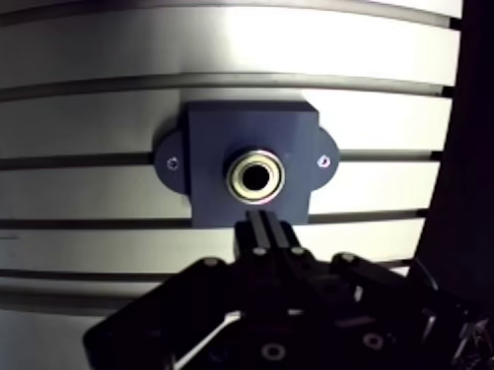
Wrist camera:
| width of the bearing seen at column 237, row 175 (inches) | 1.4 |
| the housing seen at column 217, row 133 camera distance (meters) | 0.210 |
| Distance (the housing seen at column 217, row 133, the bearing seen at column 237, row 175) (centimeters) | 2.7 |
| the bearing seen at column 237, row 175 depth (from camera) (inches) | 8.5 |
